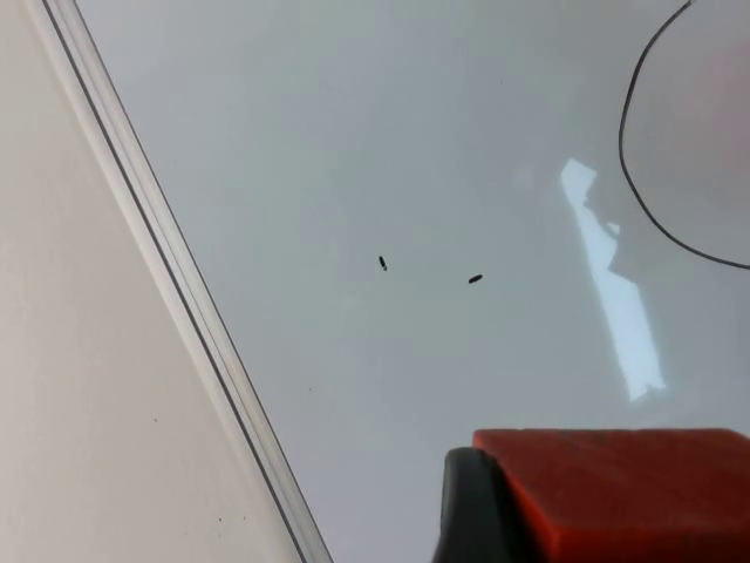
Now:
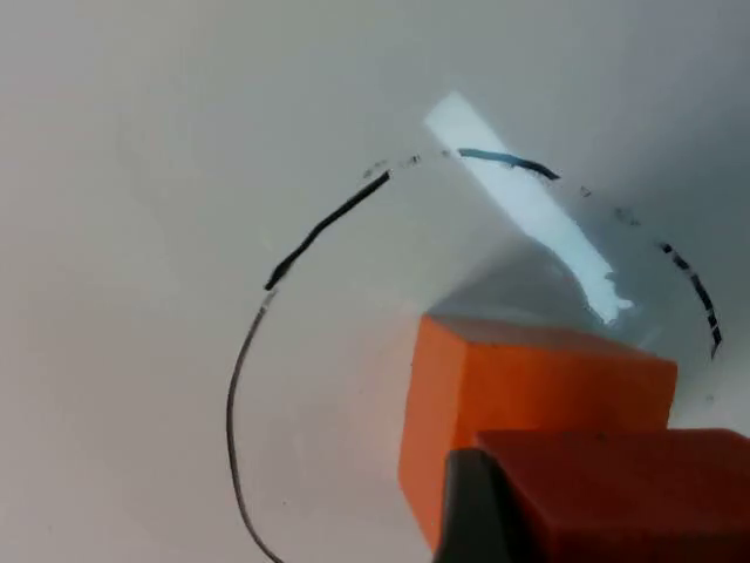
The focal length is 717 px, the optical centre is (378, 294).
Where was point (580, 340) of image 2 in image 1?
out of view
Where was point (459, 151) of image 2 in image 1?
out of view
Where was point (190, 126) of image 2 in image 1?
out of view
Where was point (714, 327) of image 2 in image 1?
out of view
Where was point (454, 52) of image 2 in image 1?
out of view
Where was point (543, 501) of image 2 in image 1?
on the gripper
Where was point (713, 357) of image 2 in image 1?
out of view
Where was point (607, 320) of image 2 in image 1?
out of view
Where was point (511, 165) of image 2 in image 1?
out of view
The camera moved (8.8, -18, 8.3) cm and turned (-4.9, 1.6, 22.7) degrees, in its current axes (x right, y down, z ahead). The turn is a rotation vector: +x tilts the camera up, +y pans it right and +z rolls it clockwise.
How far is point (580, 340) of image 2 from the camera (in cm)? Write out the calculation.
Match in image 1: out of view, so can't triangulate
Depth by eye ~ 18.1 cm
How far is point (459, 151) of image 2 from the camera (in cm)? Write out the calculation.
Match in image 1: out of view, so can't triangulate
Depth by eye ~ 20.4 cm
